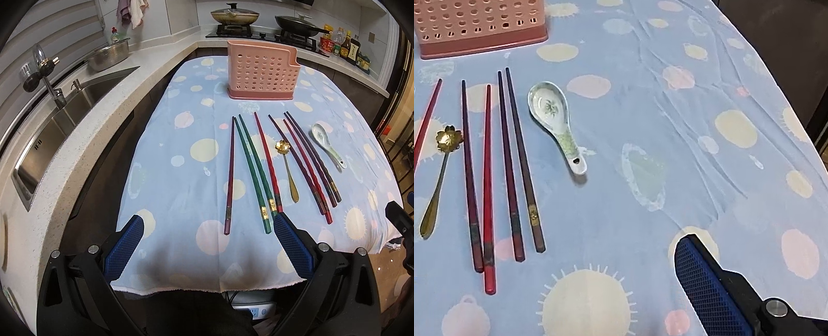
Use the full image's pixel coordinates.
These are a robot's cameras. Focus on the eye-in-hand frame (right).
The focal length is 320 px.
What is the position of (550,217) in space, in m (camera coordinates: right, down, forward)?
(-0.056, 0.040, 0.254)

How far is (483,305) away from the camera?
0.656 ft

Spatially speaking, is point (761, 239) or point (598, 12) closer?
point (761, 239)

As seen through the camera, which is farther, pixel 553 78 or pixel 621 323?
pixel 553 78

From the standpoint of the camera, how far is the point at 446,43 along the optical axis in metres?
0.37

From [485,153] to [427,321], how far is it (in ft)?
0.53

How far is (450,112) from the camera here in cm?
31.5

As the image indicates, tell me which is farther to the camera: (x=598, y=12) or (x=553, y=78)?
(x=598, y=12)

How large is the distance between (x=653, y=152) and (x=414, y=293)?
0.24 m

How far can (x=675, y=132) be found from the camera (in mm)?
328

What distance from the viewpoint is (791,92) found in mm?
1046

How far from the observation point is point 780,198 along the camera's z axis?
0.957 ft

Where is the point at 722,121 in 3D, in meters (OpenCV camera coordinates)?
(0.115, -0.050, 0.349)

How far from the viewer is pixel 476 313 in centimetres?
19.5

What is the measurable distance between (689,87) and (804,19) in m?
0.77

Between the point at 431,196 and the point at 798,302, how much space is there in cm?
33.1

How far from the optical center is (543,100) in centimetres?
32.5
